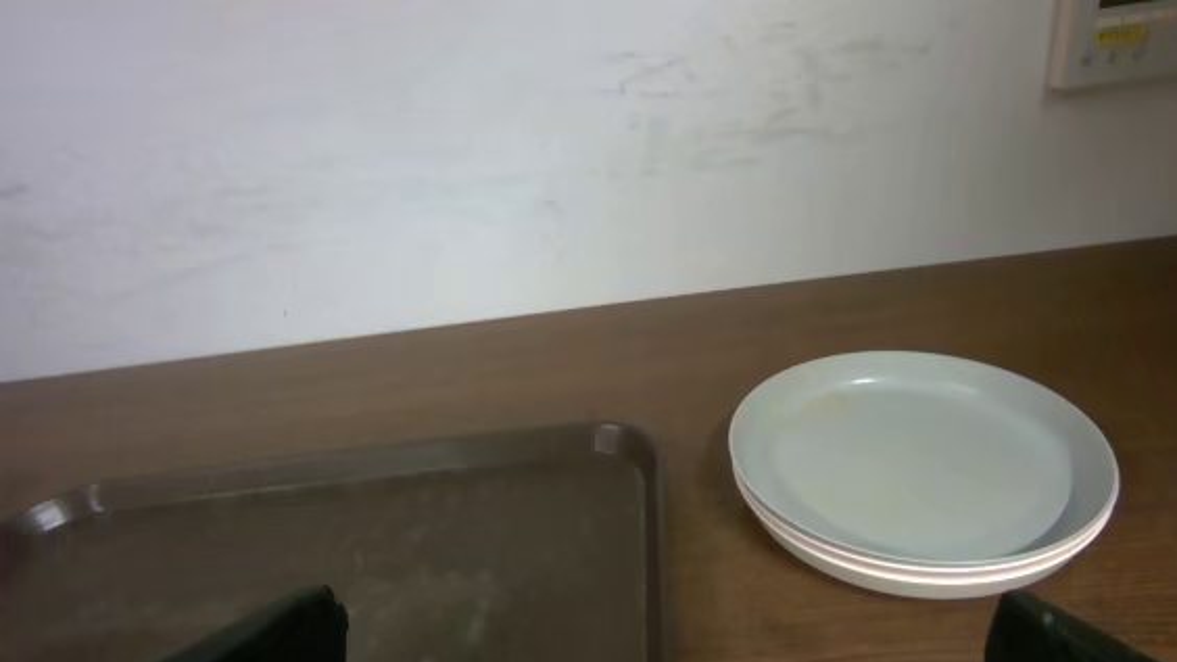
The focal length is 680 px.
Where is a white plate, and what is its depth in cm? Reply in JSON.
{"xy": [910, 452], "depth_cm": 37.9}
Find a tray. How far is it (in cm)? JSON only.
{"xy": [474, 539], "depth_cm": 36.7}
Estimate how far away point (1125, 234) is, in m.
0.626
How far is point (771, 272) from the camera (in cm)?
62.8
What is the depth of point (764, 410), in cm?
40.1
